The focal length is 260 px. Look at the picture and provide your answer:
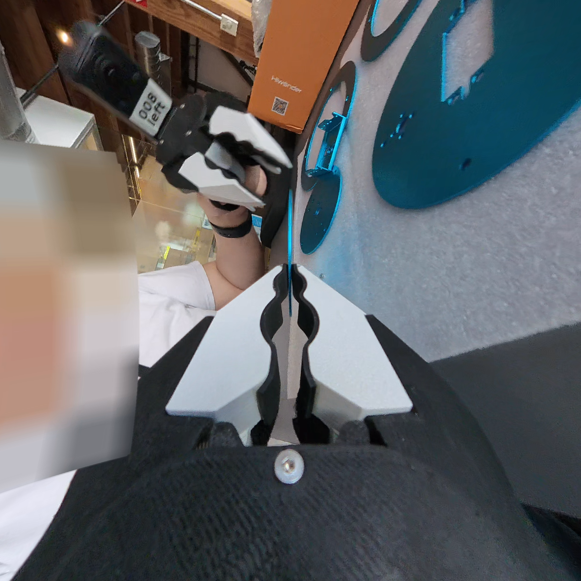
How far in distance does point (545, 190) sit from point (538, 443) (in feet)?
0.217

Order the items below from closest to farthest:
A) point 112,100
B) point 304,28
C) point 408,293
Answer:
1. point 408,293
2. point 112,100
3. point 304,28

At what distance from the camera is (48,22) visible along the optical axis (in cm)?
317.4

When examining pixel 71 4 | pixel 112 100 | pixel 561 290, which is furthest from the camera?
pixel 71 4

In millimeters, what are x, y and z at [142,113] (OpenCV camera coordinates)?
(-135, -162, 235)

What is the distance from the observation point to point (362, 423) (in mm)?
61

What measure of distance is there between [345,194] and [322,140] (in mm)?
121

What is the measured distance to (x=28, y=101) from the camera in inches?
107.98

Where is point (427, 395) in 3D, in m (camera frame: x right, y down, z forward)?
(0.036, 0.028, 0.067)

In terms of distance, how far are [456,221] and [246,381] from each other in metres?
0.092

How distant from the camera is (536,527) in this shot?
0.063 metres

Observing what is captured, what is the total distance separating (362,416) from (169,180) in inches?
10.20

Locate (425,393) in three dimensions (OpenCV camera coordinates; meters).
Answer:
(0.036, 0.027, 0.068)

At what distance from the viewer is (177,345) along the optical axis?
84mm

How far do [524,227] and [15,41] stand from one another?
4861 millimetres

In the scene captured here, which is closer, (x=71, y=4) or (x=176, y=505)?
(x=176, y=505)

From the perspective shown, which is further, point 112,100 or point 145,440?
point 112,100

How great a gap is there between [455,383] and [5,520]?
37.0cm

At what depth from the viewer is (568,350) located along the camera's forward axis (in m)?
0.060

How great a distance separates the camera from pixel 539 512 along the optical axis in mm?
62

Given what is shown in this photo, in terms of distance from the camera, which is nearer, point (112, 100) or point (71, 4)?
point (112, 100)

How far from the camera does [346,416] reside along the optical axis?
0.066 meters

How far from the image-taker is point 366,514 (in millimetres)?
44
